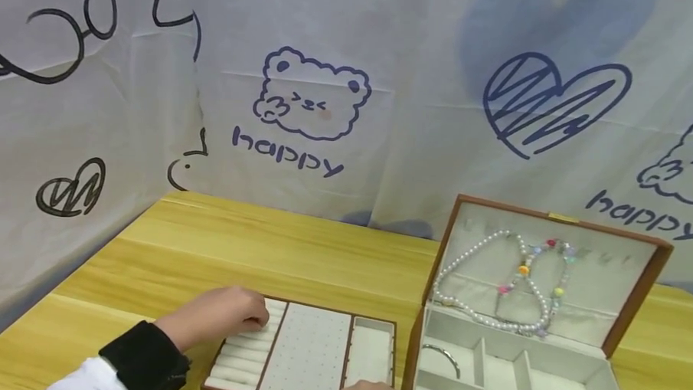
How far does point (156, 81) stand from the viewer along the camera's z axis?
1.995 feet

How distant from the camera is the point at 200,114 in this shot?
66.6cm

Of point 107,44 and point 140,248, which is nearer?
point 107,44

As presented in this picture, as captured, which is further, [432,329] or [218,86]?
[218,86]

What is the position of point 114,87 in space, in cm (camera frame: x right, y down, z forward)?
(-32.9, -16.8, 52.8)

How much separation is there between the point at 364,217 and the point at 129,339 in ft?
1.553

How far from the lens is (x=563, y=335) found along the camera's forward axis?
0.509 m

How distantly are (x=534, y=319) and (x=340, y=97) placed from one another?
44.3cm

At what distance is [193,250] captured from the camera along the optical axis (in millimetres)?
620

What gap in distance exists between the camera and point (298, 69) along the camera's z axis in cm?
59.0

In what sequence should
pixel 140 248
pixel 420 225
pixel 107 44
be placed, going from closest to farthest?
pixel 107 44
pixel 140 248
pixel 420 225

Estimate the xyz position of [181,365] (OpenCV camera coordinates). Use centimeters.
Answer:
(-15.6, 17.9, 35.1)

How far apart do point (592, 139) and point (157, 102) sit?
2.248ft

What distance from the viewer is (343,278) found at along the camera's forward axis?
2.020 ft

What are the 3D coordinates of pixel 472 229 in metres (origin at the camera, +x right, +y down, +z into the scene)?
(0.158, 0.048, 0.496)

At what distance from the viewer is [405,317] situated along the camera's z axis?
0.547 m

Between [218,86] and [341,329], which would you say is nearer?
[341,329]

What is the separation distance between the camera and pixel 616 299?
49.0 centimetres

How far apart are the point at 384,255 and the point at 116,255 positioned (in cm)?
44.6

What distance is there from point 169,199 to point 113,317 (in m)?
0.310

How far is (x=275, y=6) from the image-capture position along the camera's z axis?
53.7cm

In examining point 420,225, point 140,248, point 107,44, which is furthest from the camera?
point 420,225

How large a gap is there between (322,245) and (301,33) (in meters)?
0.384
